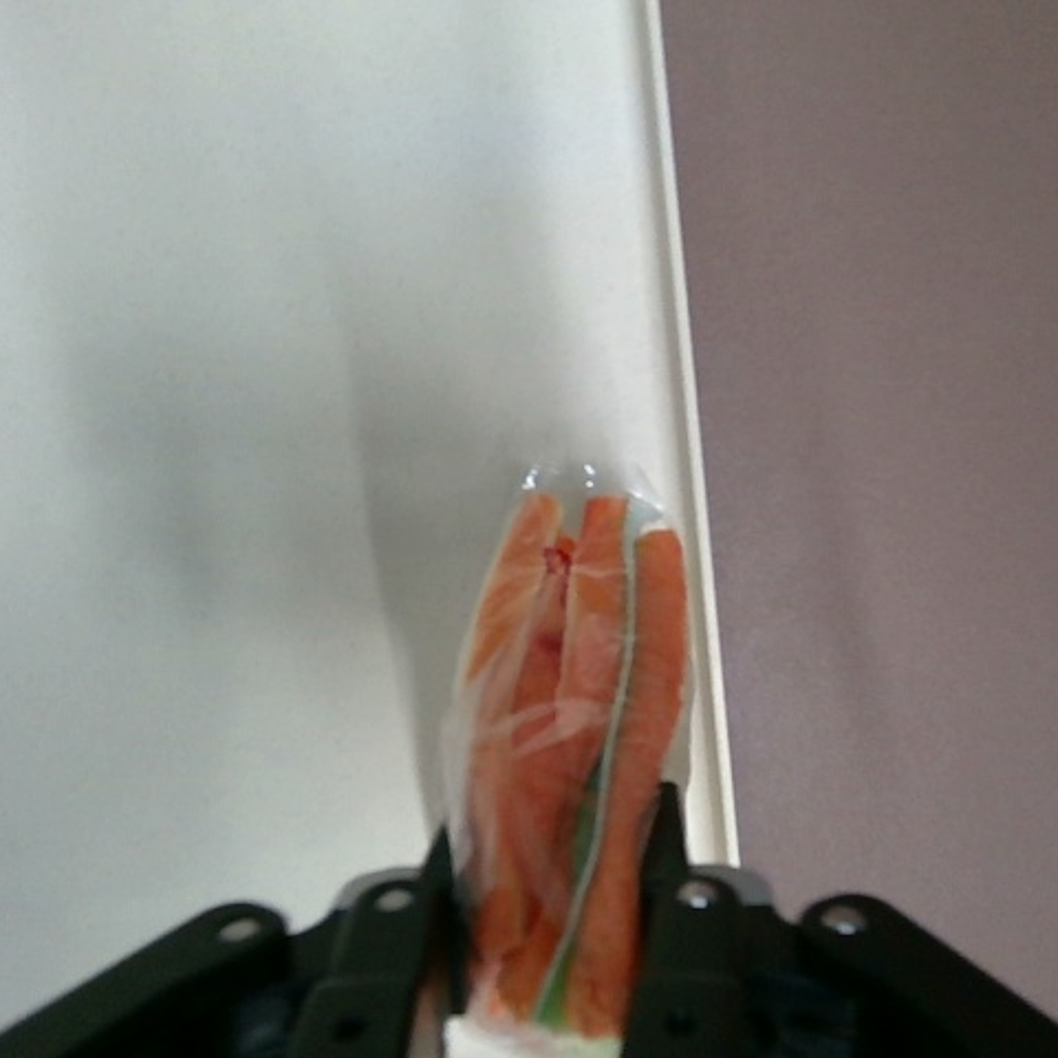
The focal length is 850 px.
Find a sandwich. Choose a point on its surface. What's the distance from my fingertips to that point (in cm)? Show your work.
Where the fingertips would meet: pixel (573, 822), depth ~ 15.5 cm
Sandwich: pixel (569, 728), depth ~ 14.3 cm
Ahead = object depth - fingertip depth = 14.3 - 15.5 = -1.2 cm
Right of the fingertips ~ 0.0 cm
Down from the fingertips ~ -2.0 cm
Distance = sqrt(ahead**2 + right**2 + down**2) = sqrt((-1.2)**2 + 0.0**2 + (-2.0)**2) = 2.3 cm
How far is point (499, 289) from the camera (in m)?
0.23
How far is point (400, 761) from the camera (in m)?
0.23
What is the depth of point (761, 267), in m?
0.24
